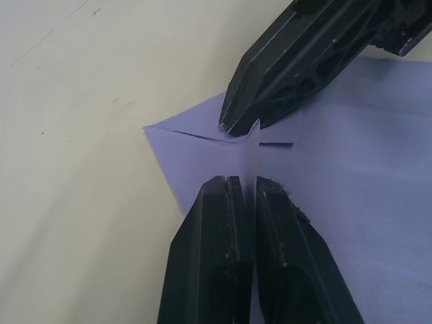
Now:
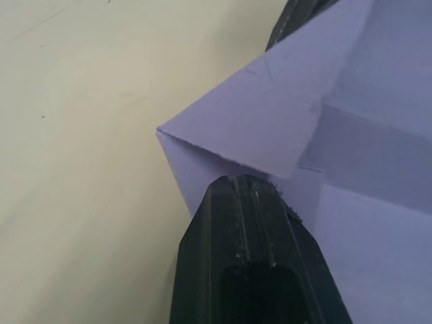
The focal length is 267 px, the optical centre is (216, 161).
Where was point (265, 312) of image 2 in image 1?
on the gripper
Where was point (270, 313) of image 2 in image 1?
on the gripper
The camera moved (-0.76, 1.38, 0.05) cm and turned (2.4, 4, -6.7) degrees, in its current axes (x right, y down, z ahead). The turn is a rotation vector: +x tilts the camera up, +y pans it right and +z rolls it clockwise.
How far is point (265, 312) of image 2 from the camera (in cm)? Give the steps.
Match in image 1: it moves with the camera, so can't triangulate
Estimated depth ~ 5.5 cm
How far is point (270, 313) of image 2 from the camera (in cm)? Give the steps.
Match in image 1: it moves with the camera, so can't triangulate
Estimated depth ~ 5.5 cm
